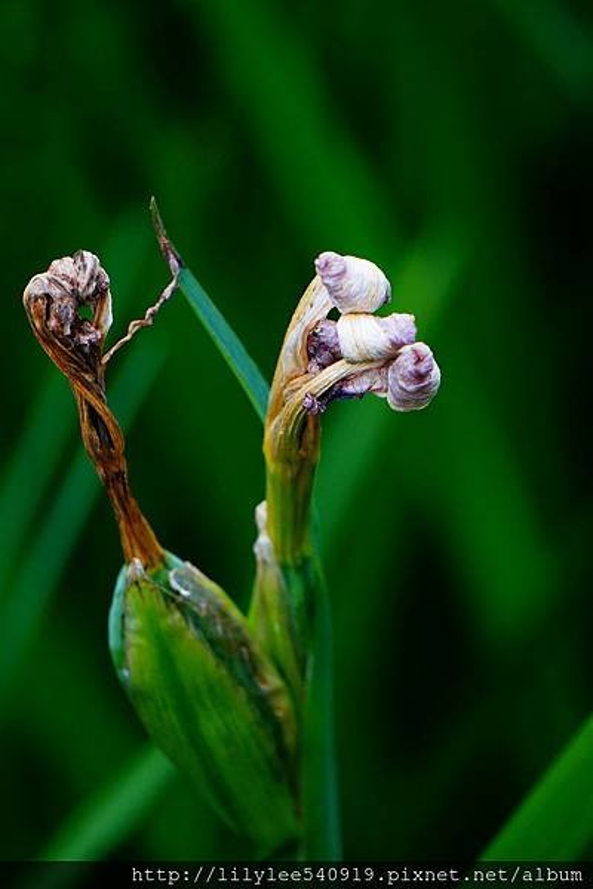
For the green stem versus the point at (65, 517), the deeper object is the point at (65, 517).
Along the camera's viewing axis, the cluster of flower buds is 0.290 m out.
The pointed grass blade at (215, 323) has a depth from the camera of 0.297 m.
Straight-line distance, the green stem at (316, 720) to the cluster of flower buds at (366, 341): 0.068 m.
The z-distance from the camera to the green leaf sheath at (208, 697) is 0.320 m.
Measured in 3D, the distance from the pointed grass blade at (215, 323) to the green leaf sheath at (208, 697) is 0.062 m.
